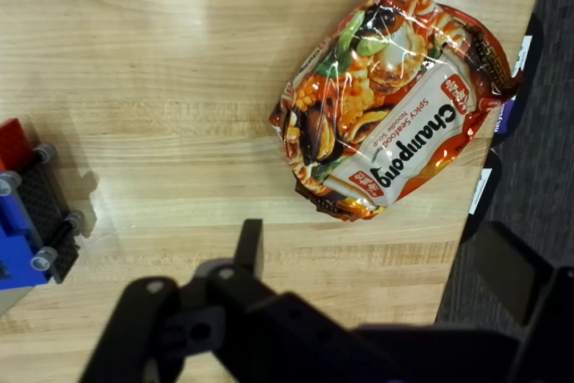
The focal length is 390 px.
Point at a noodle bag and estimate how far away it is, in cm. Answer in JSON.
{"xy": [388, 107], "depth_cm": 25.7}
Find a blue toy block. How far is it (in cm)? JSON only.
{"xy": [0, 229], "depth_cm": 24.0}
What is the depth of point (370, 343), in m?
0.079
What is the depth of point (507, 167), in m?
1.607
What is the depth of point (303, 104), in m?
0.250
